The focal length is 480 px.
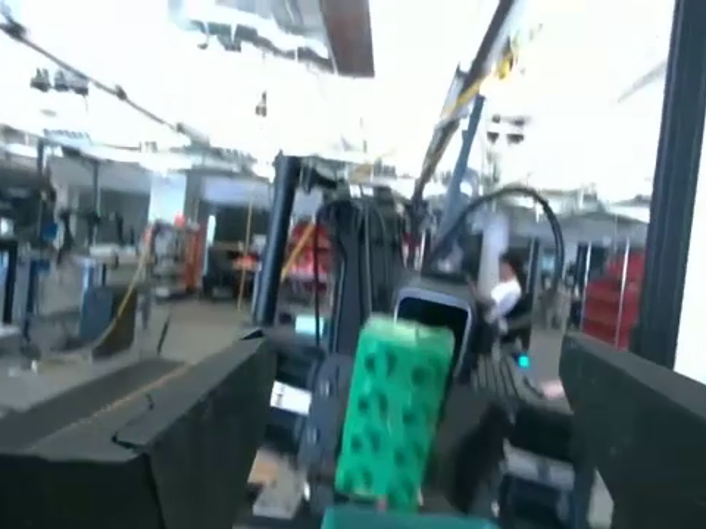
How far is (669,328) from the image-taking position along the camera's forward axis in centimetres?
50.2

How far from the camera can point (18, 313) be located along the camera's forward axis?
13.727ft

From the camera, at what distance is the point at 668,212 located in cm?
50.4

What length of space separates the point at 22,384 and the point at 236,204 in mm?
2829

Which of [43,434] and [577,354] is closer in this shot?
[577,354]

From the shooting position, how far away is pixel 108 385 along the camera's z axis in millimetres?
3433

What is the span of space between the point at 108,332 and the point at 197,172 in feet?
6.799

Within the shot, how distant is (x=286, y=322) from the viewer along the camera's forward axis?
1.123 m

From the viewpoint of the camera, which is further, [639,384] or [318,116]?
[318,116]

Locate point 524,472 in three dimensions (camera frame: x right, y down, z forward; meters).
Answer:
(0.087, 0.105, 0.234)

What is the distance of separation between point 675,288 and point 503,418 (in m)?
0.383

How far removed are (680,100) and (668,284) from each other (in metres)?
0.203

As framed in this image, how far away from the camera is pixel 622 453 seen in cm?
8.1

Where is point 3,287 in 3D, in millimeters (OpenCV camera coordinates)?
(-2941, 194, 4136)

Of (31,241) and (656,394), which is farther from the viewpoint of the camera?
(31,241)

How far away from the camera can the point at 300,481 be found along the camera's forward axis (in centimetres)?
64.1

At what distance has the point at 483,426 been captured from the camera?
234 millimetres

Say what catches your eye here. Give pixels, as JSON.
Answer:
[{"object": "block", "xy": [394, 397]}]
